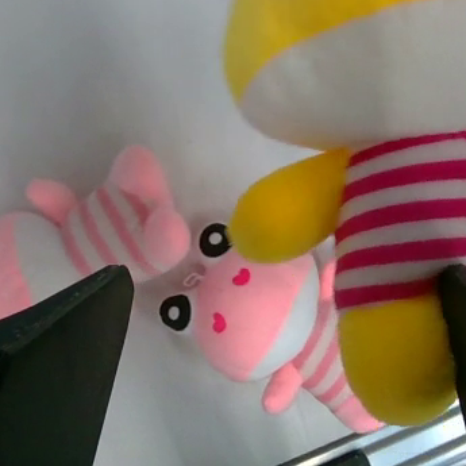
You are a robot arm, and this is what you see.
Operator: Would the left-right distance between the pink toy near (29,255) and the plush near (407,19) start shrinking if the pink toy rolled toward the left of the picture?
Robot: no
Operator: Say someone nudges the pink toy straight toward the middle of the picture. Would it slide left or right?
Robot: right
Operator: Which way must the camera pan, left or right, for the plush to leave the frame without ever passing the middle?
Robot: left
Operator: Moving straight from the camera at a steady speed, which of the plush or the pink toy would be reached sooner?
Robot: the plush
